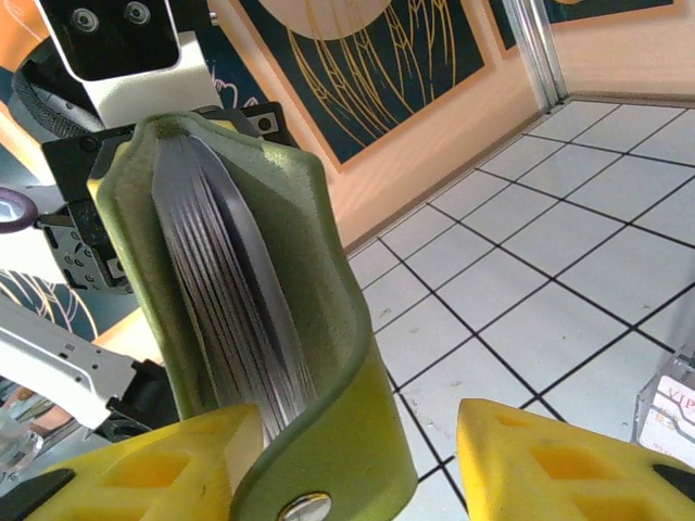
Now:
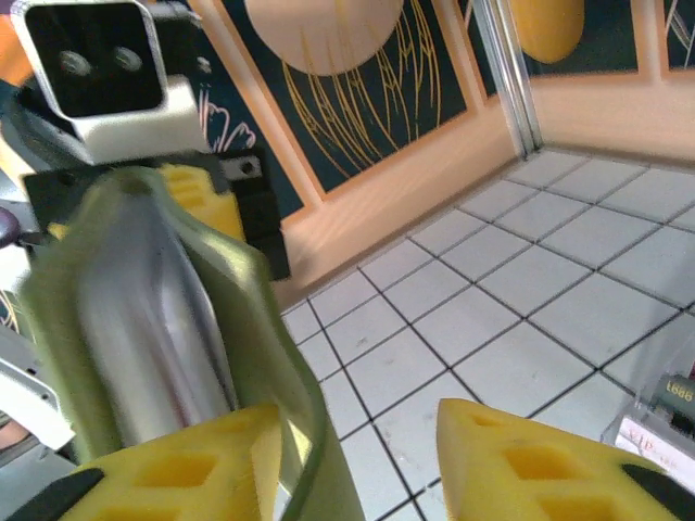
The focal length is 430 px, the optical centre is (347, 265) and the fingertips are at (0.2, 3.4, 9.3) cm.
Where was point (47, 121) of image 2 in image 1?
[56, 95]
